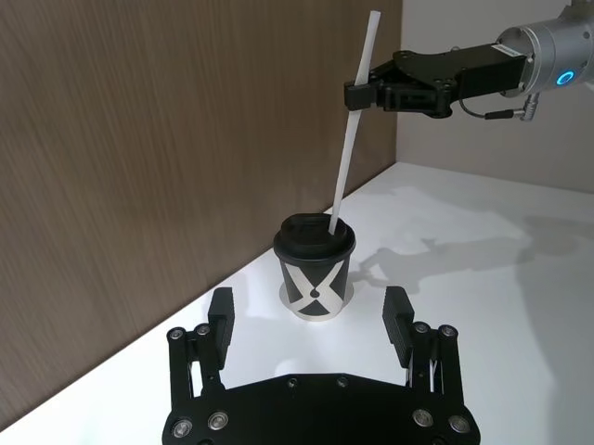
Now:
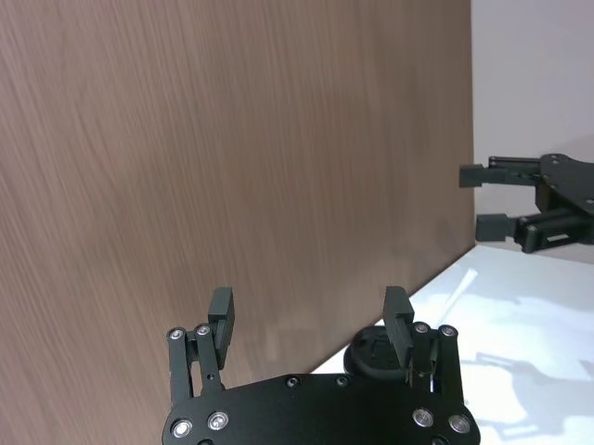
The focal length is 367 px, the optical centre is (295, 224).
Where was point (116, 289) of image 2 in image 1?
[38, 167]
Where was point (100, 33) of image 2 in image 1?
out of view
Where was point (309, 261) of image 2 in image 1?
[241, 159]
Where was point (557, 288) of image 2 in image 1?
[459, 195]
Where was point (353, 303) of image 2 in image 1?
[282, 204]
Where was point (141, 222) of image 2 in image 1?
[61, 96]
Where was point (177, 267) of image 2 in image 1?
[105, 150]
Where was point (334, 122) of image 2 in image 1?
[267, 15]
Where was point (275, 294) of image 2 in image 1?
[207, 188]
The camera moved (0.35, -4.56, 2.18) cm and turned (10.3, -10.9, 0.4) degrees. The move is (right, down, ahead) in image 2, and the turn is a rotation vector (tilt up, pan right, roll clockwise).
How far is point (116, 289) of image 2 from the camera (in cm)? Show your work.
Same point in image 1: (38, 167)
Lens distortion: small
Corrected for the turn = (38, 167) rotated by (-10.3, 10.9, -0.4) degrees = (133, 237)
Parallax in y = 237 - 289 = -52 px
Pixels from centre = 237 - 224 = 13 px
Depth = (focal length * move down - pixels from centre * move ahead) / parallax = (367 * (-4.56) - 13 * 2.18) / (-52) = (-1673.52 - 28.34) / (-52) = -1701.86 / (-52) = 32.7 cm
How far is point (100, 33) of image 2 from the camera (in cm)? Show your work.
Same point in image 1: out of view, so can't triangulate
Estimated depth ~ 28.5 cm
